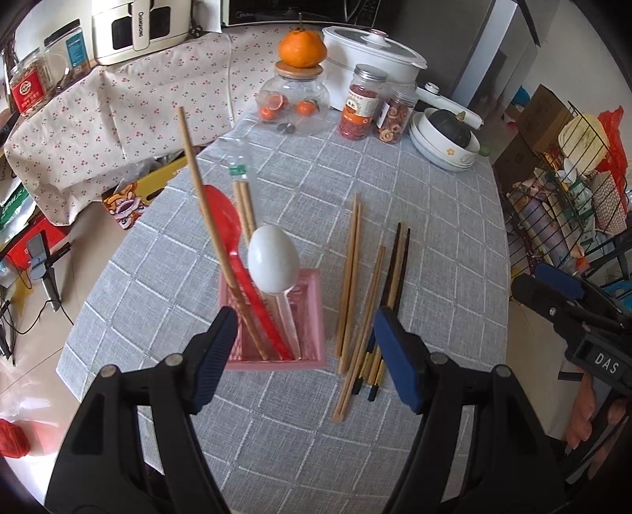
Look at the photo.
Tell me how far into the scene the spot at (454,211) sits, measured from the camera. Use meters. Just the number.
0.389
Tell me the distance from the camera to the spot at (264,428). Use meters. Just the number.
0.204
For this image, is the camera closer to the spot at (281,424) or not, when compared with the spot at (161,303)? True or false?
True.
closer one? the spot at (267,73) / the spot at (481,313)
spot at (481,313)
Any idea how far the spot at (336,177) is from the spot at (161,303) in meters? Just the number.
0.312
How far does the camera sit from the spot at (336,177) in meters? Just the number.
0.376
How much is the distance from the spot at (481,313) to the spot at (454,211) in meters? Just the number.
0.194
